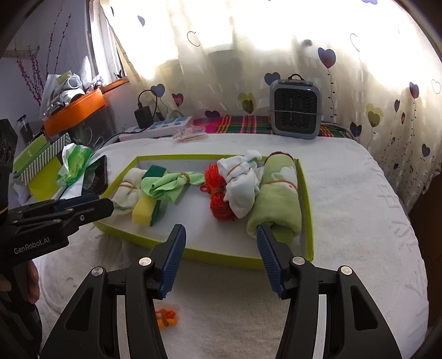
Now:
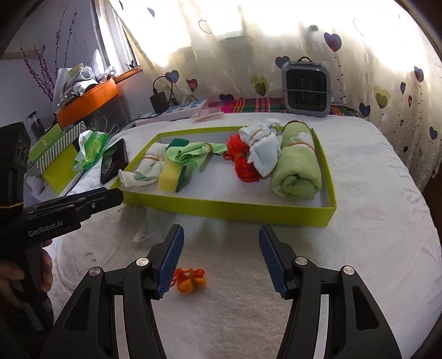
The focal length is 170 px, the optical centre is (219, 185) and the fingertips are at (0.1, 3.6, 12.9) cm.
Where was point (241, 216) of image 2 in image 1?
[212, 261]
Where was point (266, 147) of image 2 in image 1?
[242, 188]
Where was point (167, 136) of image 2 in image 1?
[146, 159]
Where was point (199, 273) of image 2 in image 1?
[170, 314]
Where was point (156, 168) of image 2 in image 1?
[132, 197]
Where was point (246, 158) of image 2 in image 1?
[222, 193]
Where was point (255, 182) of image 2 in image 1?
[231, 221]
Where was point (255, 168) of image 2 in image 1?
[230, 209]
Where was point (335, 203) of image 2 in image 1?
[313, 248]
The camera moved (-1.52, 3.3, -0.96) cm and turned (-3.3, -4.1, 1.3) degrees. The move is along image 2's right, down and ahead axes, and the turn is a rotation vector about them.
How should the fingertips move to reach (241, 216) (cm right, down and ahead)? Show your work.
Match in image 1: (212, 261)
Lens distortion: too large to triangulate
Depth ≈ 16.3 cm
Right of the camera = (x − centre x) × depth ÷ focal length = (241 − 219) × 16.3 ÷ 170 = 2.1 cm
Down from the camera = (y − centre y) × depth ÷ focal length = (216 − 185) × 16.3 ÷ 170 = 3.0 cm
Offset = (right, down, depth) − fingertips = (2.1, 3.0, 16.3) − (0.1, 3.6, 12.9) = (2.0, -0.6, 3.4) cm
If I closed now, would that point be between the fingertips? no
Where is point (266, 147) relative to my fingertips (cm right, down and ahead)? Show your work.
Match in image 1: (242, 188)
Lens distortion: small
With the camera's turn undone = (242, 188) rotated by (3.3, 4.1, -1.3) degrees = (255, 178)
Parallax in y = 178 − 147 = 31 px
Pixels from centre = 178 − 185 = -7 px
Depth = (focal length × move down − pixels from centre × move ahead) ÷ parallax = (170 × 3.3 − (-7) × (-0.96)) ÷ 31 = (561 − 6.72) ÷ 31 = 554.28 ÷ 31 = 17.9 cm
Right of the camera ≈ 5.1 cm
Down from the camera ≈ -4.1 cm
Offset = (right, down, depth) − fingertips = (5.1, -4.1, 17.9) − (0.1, 3.6, 12.9) = (5.0, -7.7, 5.0) cm
If I closed now, would that point be between the fingertips? no
